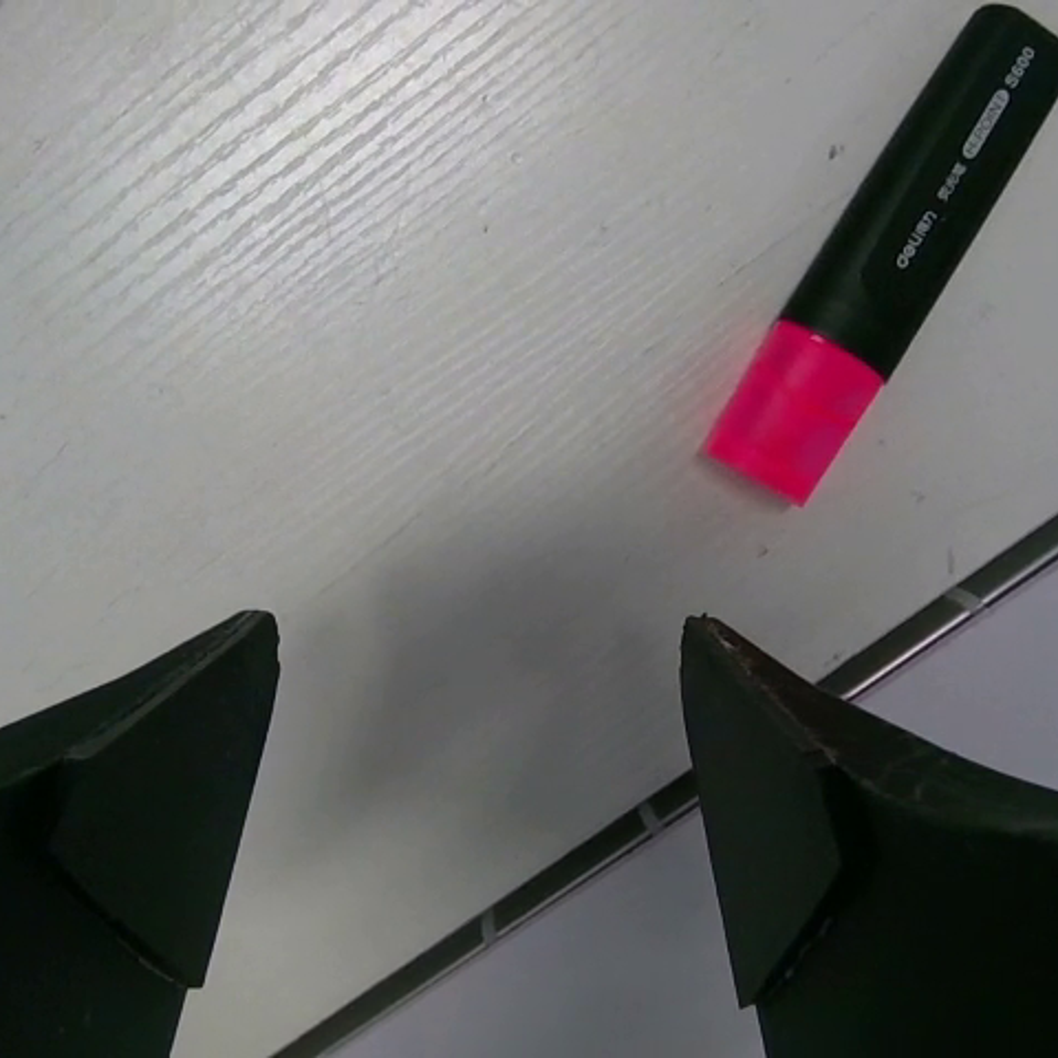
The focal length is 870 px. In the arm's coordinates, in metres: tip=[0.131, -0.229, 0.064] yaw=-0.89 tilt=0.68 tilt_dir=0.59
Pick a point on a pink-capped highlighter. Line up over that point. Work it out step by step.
Pink-capped highlighter: pixel (854, 318)
Spot straight below the gripper: (468, 560)
Gap right in the picture ≈ 0.079 m
Gap up in the picture ≈ 0.054 m
Picture right, in the arm's axes = (cos(yaw), sin(yaw)) = (cos(-0.89), sin(-0.89)) = (0.629, -0.777)
Picture up, in the arm's axes = (-sin(yaw), cos(yaw)) = (0.777, 0.629)
Move = gap right * picture right + gap up * picture up = 0.079 * (0.629, -0.777) + 0.054 * (0.777, 0.629) = (0.092, -0.027) m
Goal = tip + move = (0.131, -0.229) + (0.092, -0.027) = (0.223, -0.256) m
Length of the move = sqrt(0.092^2 + (-0.027)^2) = 0.096 m
Lined up to begin with (within 0.02 m)? 0.096 >= 0.02, so no
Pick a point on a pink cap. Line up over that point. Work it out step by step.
Pink cap: pixel (803, 395)
Spot straight below the gripper: (468, 560)
Gap right in the picture ≈ 0.070 m
Gap up in the picture ≈ 0.039 m
Picture right, in the arm's axes = (cos(yaw), sin(yaw)) = (cos(-0.89), sin(-0.89)) = (0.629, -0.777)
Picture up, in the arm's axes = (-sin(yaw), cos(yaw)) = (0.777, 0.629)
Move = gap right * picture right + gap up * picture up = 0.070 * (0.629, -0.777) + 0.039 * (0.777, 0.629) = (0.074, -0.030) m
Goal = tip + move = (0.131, -0.229) + (0.074, -0.030) = (0.205, -0.259) m
Length of the move = sqrt(0.074^2 + (-0.030)^2) = 0.080 m
Lined up to begin with (within 0.02 m)? 0.080 >= 0.02, so no
